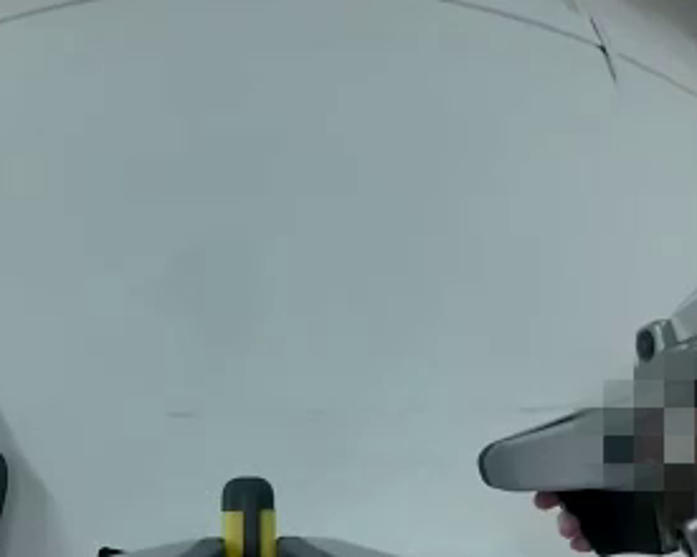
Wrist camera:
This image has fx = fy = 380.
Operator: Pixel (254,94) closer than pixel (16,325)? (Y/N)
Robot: N.
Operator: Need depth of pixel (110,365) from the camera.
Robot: Somewhere near 633 mm.
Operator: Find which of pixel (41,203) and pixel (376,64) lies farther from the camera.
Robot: It would be pixel (376,64).
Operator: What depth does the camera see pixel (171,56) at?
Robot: Estimated at 815 mm.
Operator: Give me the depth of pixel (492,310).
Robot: Maybe 846 mm.
